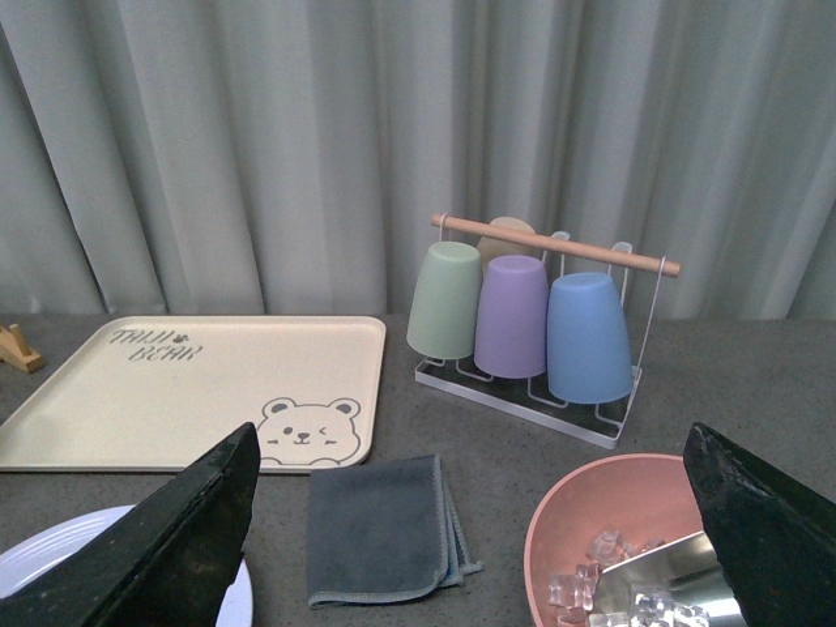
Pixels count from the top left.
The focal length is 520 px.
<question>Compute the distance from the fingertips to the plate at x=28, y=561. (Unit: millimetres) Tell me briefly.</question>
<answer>About 450 mm.</answer>
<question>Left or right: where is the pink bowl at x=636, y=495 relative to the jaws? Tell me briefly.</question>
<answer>Right, no doubt.</answer>
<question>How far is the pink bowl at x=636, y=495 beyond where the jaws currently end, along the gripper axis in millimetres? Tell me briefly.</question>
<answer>Roughly 187 mm ahead of the tips.</answer>
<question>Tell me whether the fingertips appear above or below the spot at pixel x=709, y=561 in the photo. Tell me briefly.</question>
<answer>In the photo, the fingertips are above the spot at pixel x=709, y=561.</answer>
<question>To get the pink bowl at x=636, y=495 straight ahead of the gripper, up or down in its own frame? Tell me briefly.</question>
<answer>The gripper should go down.</answer>
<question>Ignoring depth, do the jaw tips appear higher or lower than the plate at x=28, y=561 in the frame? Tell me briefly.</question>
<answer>The jaw tips are higher in the frame.</answer>
